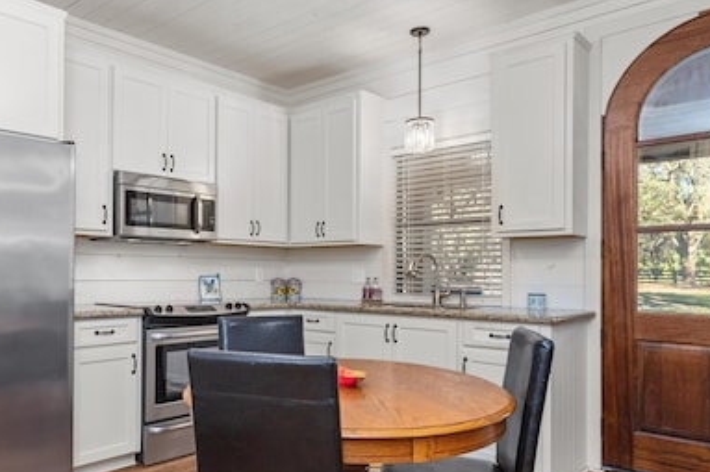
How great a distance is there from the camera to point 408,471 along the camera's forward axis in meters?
1.99

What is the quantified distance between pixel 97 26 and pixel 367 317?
8.73ft

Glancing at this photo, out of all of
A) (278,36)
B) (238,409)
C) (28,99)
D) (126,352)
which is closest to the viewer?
(238,409)

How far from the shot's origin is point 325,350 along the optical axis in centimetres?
412

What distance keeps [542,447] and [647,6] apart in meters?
2.54

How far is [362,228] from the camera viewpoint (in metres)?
4.36

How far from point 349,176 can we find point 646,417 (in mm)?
2408

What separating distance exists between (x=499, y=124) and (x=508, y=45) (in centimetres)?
69

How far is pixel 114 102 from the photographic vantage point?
3497 millimetres

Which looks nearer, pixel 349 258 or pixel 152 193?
pixel 152 193

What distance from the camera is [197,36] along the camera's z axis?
13.2 ft

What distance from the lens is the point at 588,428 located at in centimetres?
361

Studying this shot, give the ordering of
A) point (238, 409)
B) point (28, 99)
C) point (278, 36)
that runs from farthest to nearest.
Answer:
point (278, 36)
point (28, 99)
point (238, 409)

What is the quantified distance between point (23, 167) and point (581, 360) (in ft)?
10.5

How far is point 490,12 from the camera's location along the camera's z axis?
3.88 meters

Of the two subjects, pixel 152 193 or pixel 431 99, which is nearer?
pixel 152 193

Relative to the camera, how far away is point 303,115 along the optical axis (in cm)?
466

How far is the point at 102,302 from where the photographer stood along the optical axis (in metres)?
3.71

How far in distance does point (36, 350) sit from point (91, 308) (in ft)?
2.80

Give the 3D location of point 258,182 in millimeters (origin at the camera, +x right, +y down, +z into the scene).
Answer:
(-760, -411, 4478)

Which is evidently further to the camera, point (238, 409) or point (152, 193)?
point (152, 193)

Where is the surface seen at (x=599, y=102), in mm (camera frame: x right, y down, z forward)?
(1420, -778, 3745)

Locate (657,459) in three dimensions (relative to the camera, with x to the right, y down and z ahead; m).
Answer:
(1.65, 1.25, 3.41)
